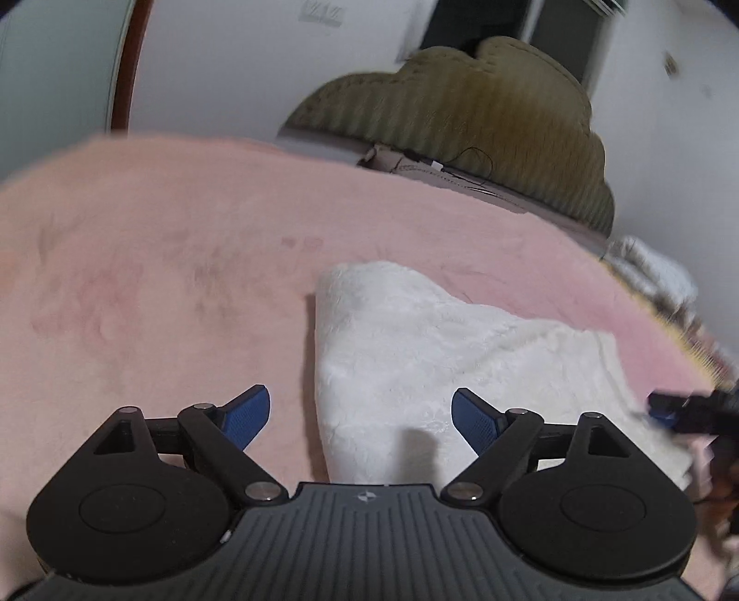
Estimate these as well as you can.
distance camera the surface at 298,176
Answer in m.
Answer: Close to 0.46 m.
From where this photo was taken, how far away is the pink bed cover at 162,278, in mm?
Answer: The depth is 211 mm.
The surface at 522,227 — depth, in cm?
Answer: 63 cm from the camera.
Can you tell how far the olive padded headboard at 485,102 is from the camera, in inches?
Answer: That's 49 in.
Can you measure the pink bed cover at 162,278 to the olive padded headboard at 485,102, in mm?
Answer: About 1513 mm, straight-line.
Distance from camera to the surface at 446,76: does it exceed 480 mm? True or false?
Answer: true
